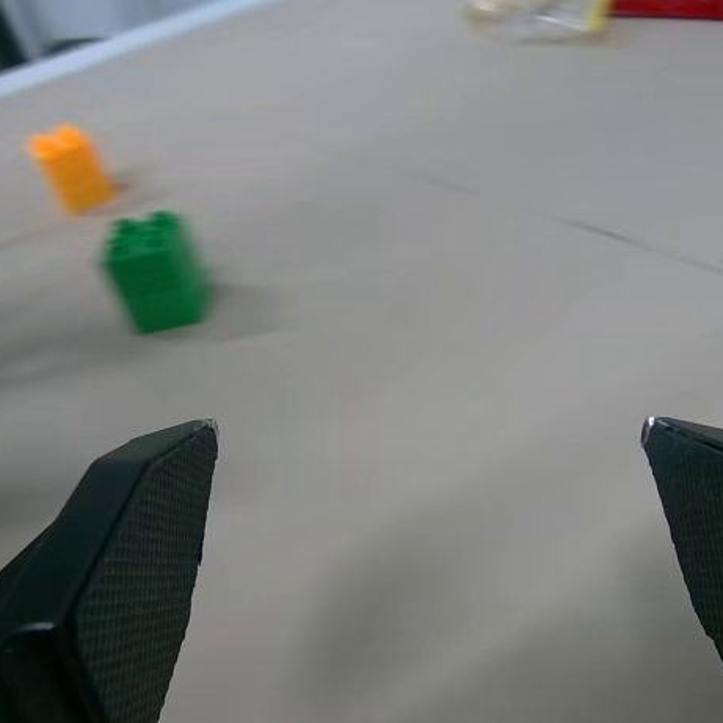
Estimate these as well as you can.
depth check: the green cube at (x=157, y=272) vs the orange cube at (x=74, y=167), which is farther orange cube
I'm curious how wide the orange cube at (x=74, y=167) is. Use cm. 3.4
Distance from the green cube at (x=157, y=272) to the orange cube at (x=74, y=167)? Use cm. 15.9
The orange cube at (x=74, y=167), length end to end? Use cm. 4.9
